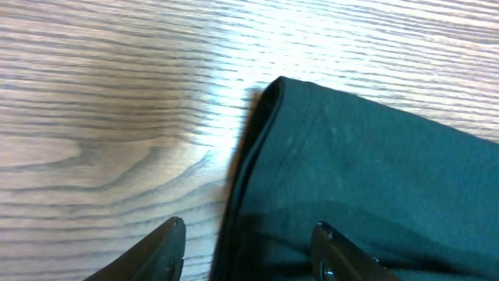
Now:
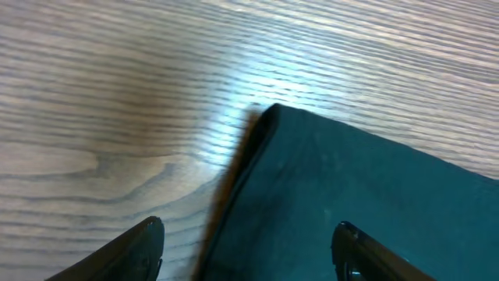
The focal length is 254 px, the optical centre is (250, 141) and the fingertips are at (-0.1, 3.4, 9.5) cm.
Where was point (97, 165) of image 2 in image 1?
[79, 152]
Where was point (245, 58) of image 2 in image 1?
[224, 32]
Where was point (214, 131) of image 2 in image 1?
[197, 110]
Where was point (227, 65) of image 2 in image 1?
[206, 41]
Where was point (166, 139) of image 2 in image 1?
[149, 122]
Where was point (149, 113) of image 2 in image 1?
[128, 96]
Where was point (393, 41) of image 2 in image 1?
[380, 5]
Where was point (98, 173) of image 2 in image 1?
[82, 161]
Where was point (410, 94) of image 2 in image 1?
[402, 60]
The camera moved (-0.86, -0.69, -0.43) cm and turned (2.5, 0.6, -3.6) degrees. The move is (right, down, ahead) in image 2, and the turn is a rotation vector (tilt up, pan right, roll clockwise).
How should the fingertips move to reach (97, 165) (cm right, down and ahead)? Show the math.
Same point in image 1: (79, 152)
Lens distortion: small
Without the rotation = (79, 152) rotated by (-2.5, -0.6, 3.6) degrees = (74, 152)
Shift in x = 74 - 97 = -23 px
Pixels from centre = 74 - 250 = -176 px
Depth = (focal length * move right - pixels from centre * move ahead) / shift = (254 * (-0.86) - (-176) * (-0.43)) / (-23) = (-218.44 - 75.68) / (-23) = -294.12 / (-23) = 12.8 cm
Right of the camera = (x - centre x) * depth / focal length = (97 - 250) * 12.8 / 254 = -7.7 cm
Down from the camera = (y - centre y) * depth / focal length = (165 - 141) * 12.8 / 254 = 1.2 cm
Offset = (right, down, depth) - fingertips = (-7.7, 1.2, 12.8) - (-0.1, 3.4, 9.5) = (-7.6, -2.2, 3.3) cm
Between the fingers? no
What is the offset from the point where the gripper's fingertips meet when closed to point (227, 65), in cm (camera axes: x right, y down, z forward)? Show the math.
Same point in image 1: (206, 41)
Lens distortion: small
Without the rotation = (206, 41) rotated by (-2.5, -0.6, 3.6) degrees = (210, 51)
Shift in x = 210 - 227 = -17 px
Pixels from centre = 210 - 250 = -40 px
Depth = (focal length * move right - pixels from centre * move ahead) / shift = (254 * (-0.86) - (-40) * (-0.43)) / (-17) = (-218.44 - 17.2) / (-17) = -235.64 / (-17) = 13.9 cm
Right of the camera = (x - centre x) * depth / focal length = (227 - 250) * 13.9 / 254 = -1.3 cm
Down from the camera = (y - centre y) * depth / focal length = (65 - 141) * 13.9 / 254 = -4.2 cm
Offset = (right, down, depth) - fingertips = (-1.3, -4.2, 13.9) - (-0.1, 3.4, 9.5) = (-1.2, -7.6, 4.4) cm
Between the fingers? no
